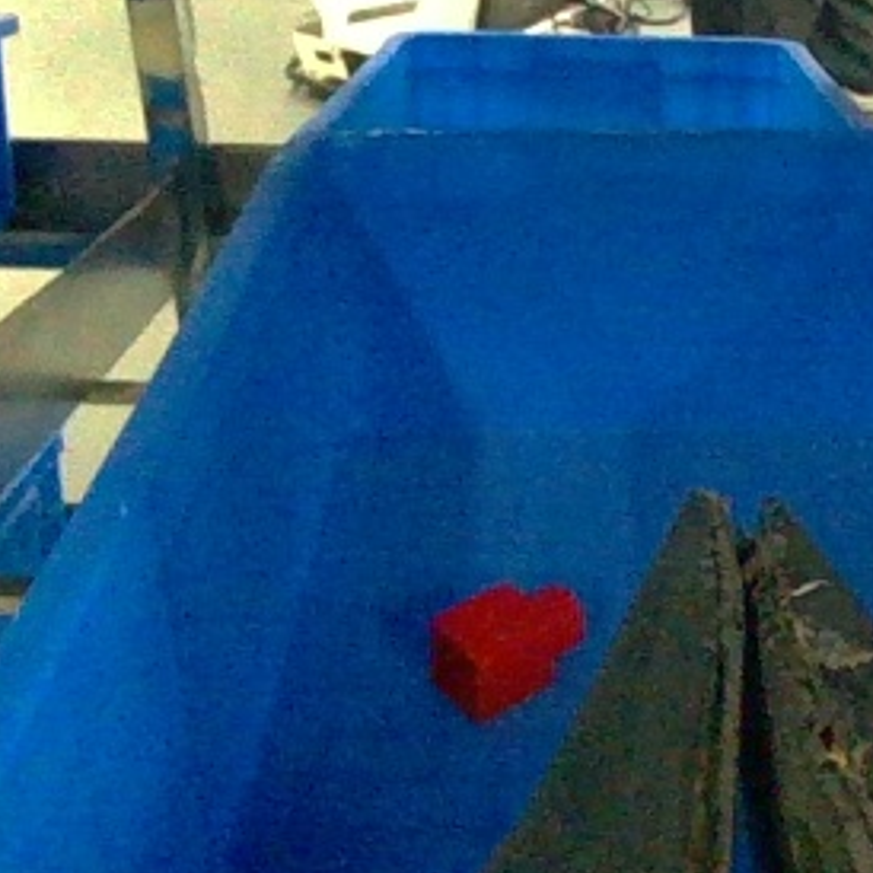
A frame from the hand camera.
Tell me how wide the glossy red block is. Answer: 0.04 m
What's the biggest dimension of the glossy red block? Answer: 0.07 m
